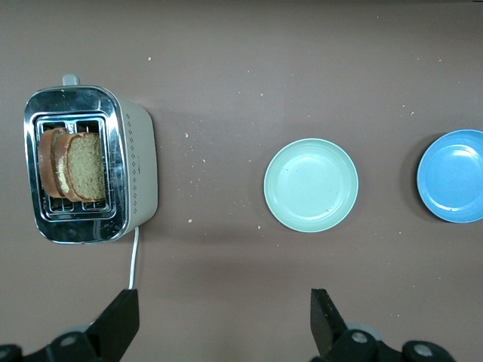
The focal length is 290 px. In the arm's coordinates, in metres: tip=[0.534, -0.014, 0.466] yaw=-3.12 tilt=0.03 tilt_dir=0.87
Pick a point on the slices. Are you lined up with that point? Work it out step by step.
Slices: at (72, 165)
Spot straight below the gripper: (243, 189)
Error right in the picture: about -0.239 m
Error up in the picture: about 0.066 m
Picture right, in the arm's axes = (cos(yaw), sin(yaw)) = (cos(-3.12), sin(-3.12)) = (-1.000, -0.022)
Picture up, in the arm's axes = (-sin(yaw), cos(yaw)) = (0.022, -1.000)
Move = error right * picture right + error up * picture up = -0.239 * (-1.000, -0.022) + 0.066 * (0.022, -1.000) = (0.240, -0.061) m
New position = tip + move = (0.534, -0.014) + (0.240, -0.061) = (0.774, -0.075) m
Distance to move = sqrt(0.240^2 + (-0.061)^2) = 0.248 m
Lined up (within 0.02 m)? 0.248 >= 0.02, so no
